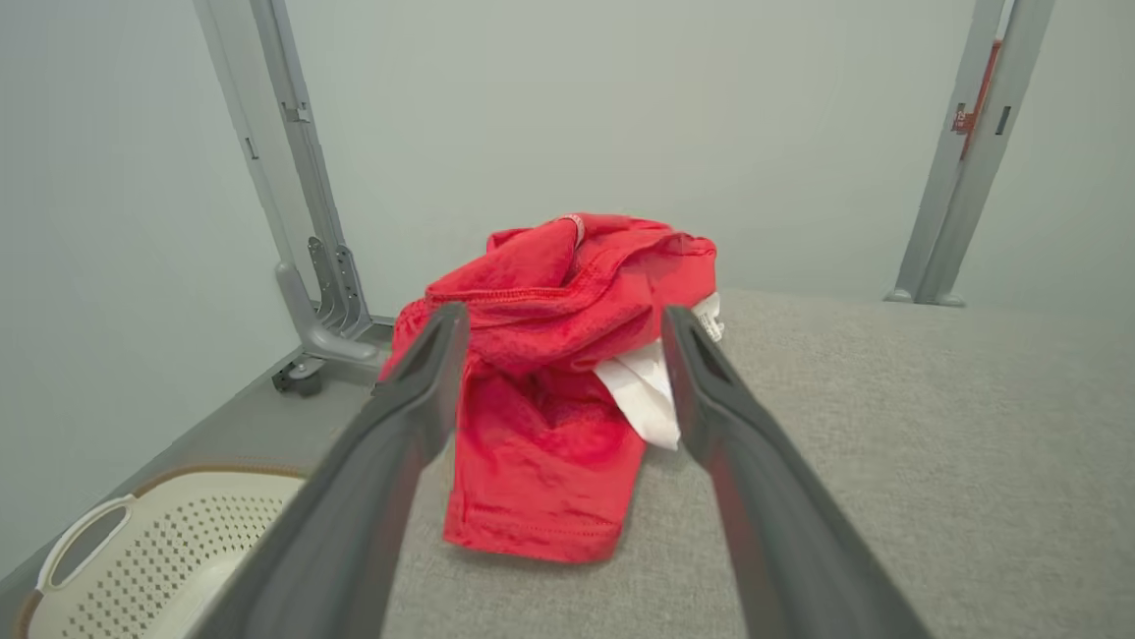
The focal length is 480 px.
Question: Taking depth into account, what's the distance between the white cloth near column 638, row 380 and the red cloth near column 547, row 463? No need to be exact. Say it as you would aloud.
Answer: Three inches

